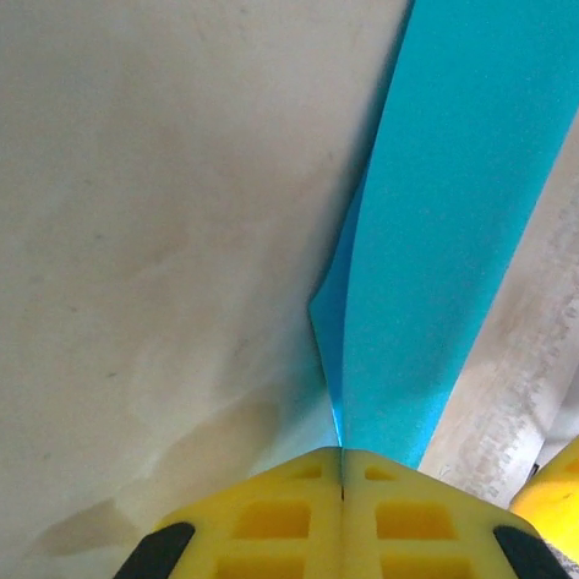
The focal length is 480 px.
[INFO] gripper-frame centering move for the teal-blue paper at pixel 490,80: Right by 1 inch, up by 3 inches.
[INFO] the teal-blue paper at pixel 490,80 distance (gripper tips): 3 inches.
